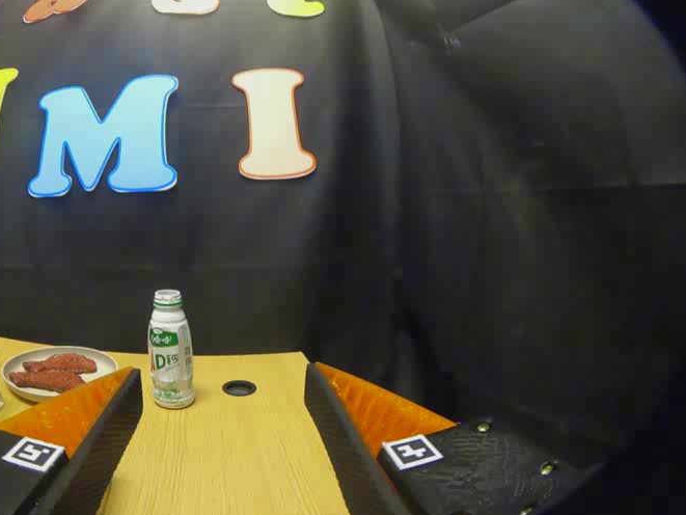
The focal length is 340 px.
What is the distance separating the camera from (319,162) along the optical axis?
693mm

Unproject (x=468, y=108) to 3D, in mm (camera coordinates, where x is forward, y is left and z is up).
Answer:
(598, -281, 324)

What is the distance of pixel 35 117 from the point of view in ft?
1.47

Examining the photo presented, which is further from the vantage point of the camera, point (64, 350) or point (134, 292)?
point (134, 292)

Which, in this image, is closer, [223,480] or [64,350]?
[223,480]

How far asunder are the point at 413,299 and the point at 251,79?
65.3 cm

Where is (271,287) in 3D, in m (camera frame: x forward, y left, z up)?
(0.667, 0.141, -0.068)

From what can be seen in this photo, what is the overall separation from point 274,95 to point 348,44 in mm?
289

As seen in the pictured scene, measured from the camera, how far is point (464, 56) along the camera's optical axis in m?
0.57

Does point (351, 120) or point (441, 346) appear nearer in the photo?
point (441, 346)

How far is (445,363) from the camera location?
25.24 inches

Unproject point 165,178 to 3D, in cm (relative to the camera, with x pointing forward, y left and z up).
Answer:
(57.5, 33.6, 17.8)

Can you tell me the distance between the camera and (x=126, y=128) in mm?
536

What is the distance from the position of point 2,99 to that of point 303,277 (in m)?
0.87

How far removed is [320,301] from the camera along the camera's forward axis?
0.71 meters

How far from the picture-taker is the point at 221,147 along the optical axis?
0.61m

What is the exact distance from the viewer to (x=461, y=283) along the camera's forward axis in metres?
0.63

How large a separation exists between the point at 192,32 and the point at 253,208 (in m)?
0.52

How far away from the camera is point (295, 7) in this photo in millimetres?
665

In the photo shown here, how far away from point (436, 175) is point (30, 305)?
916 millimetres

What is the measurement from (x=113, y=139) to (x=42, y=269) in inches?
13.87
